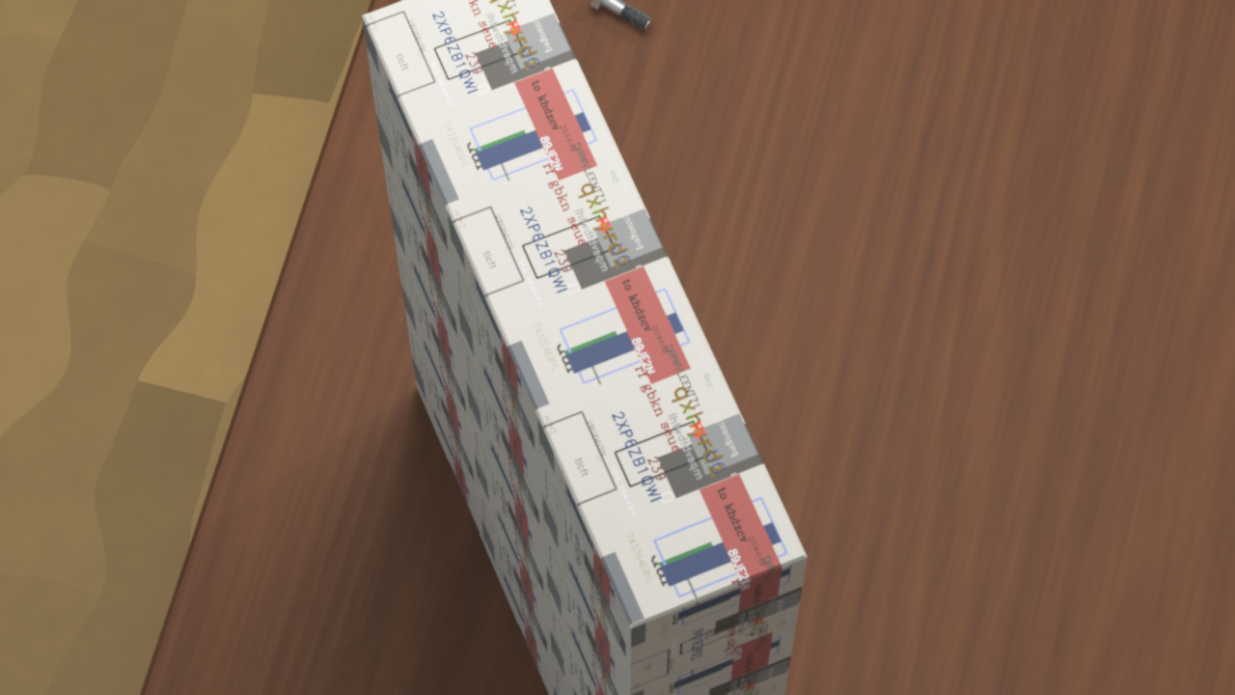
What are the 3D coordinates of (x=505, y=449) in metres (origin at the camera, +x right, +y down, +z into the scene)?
(-0.034, 0.031, 1.048)

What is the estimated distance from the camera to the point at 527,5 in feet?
3.227

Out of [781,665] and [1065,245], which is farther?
[1065,245]

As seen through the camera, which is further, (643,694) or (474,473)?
(474,473)

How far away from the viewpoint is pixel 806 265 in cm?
127.3

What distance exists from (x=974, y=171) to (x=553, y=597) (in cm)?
29.9

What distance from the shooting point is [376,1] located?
1.314m

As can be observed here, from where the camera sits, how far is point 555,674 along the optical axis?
45.67 inches

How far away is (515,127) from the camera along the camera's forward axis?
969 mm

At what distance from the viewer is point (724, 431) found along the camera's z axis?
935 mm

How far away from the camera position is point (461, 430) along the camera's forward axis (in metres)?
1.155

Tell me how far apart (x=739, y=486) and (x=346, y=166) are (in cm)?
39.7

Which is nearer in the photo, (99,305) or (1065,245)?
(1065,245)

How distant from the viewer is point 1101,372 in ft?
4.126

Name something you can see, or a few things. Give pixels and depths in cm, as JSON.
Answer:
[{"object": "bolt", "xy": [624, 13], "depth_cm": 130.5}]

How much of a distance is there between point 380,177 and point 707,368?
36.9cm

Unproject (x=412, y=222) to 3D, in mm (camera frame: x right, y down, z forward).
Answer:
(-63, -38, 1059)

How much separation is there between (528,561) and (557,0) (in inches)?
11.36
